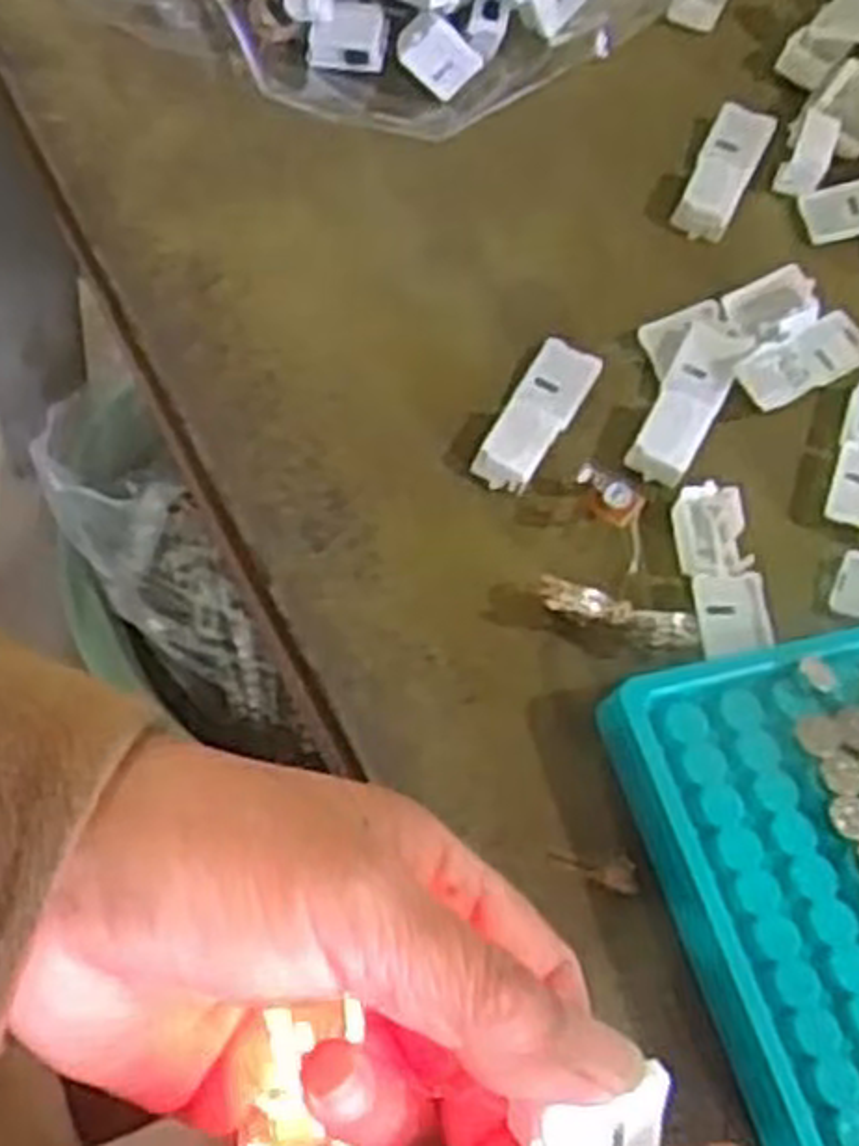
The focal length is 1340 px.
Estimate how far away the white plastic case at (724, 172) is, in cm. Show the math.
Endpoints: (752, 111), (689, 238)
Actual size ≈ 4.8 cm
Size in the image = √((752 - 689)² + (238 - 111)²) = 142 px
Depth = focal length · actual size / size in the image = 1340 · 4.8 / 142 = 45.3 cm
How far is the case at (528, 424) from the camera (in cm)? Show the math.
Endpoints: (578, 348), (490, 489)
Actual size ≈ 5.0 cm
Size in the image = √((578 - 490)² + (489 - 348)²) = 166 px
Depth = focal length · actual size / size in the image = 1340 · 5.0 / 166 = 40.4 cm
